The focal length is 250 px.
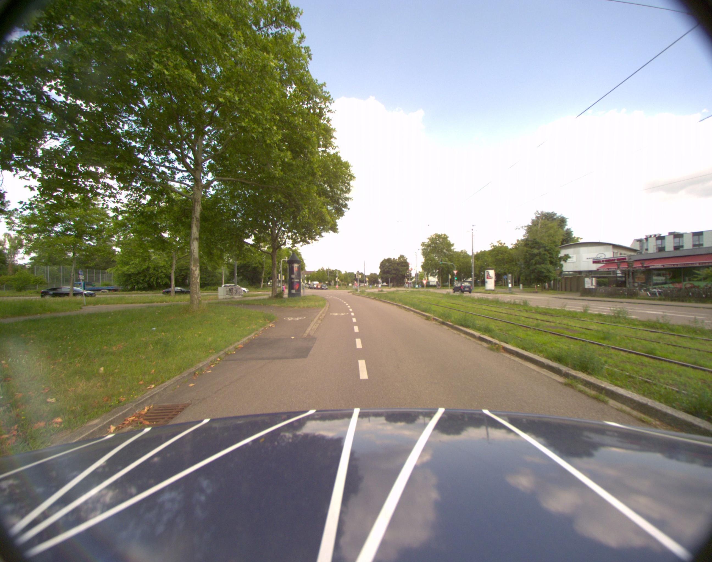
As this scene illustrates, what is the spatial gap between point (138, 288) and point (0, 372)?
2299 inches

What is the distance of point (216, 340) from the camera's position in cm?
669

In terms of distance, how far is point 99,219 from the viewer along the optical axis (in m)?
29.1

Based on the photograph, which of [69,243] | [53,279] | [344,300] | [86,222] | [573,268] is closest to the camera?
[344,300]

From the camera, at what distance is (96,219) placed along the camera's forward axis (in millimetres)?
29551

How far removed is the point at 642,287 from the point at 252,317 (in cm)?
3646

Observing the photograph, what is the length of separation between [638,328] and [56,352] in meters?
15.9

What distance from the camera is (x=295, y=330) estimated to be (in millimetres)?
8689

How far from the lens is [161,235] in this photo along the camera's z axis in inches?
599

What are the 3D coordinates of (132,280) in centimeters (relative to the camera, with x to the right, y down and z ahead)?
(-4385, -62, 4870)

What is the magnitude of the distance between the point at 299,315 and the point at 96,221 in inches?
1275

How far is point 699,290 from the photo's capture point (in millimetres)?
17440

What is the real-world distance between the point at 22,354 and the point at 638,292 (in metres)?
34.8

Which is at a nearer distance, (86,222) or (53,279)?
(86,222)

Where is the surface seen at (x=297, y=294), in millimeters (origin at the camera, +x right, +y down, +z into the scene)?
(-6885, 1274, 28910)

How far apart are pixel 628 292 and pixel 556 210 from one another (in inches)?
1773

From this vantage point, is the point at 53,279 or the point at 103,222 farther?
the point at 53,279

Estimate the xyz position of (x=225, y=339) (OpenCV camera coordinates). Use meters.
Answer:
(-3.59, 1.51, 6.79)

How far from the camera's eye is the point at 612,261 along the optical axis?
89.4 feet

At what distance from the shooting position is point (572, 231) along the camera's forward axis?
185 feet

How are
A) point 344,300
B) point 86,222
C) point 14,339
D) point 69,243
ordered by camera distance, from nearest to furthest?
point 14,339 → point 344,300 → point 69,243 → point 86,222

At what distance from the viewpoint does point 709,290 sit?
16.9 meters

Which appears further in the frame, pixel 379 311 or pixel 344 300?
pixel 344 300
